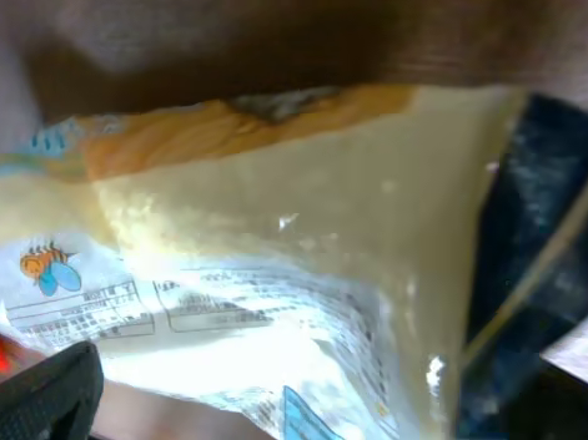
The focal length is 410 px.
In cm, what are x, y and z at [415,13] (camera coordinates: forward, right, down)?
(8.9, 2.7, -4.6)

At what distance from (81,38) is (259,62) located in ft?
0.20

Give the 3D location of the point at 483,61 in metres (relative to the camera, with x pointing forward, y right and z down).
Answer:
(0.090, 0.043, -0.036)

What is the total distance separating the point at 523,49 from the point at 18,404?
119mm

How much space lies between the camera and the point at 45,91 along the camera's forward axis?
143 millimetres

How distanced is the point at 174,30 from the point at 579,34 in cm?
9.8

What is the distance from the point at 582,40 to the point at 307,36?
0.06 meters

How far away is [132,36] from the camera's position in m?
0.12

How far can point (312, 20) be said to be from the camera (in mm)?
97

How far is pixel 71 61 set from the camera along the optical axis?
13.2cm

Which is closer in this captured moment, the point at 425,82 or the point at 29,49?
the point at 425,82

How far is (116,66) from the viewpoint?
0.413ft

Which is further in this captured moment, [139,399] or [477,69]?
[139,399]

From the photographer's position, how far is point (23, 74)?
0.468 ft

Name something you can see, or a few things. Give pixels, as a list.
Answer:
- bag (274, 231)

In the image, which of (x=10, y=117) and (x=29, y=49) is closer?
(x=29, y=49)

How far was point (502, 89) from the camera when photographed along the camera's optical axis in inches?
3.54

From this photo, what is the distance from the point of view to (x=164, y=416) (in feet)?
0.98
